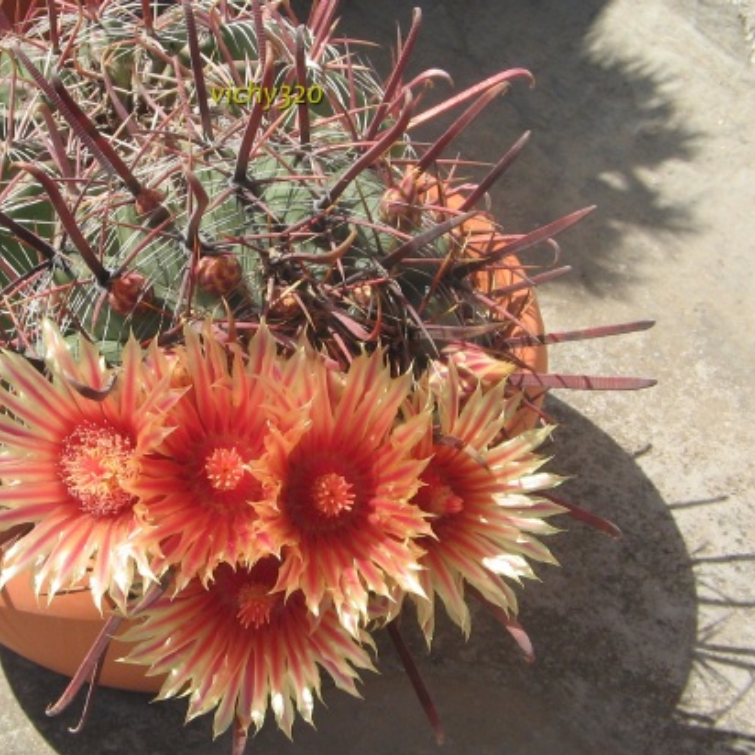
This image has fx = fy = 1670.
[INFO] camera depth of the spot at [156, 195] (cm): 48
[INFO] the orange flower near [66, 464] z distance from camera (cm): 45
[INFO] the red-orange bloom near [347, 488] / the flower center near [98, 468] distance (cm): 7
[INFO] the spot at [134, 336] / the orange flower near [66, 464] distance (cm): 5
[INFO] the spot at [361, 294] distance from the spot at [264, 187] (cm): 4
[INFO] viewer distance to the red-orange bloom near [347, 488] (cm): 44
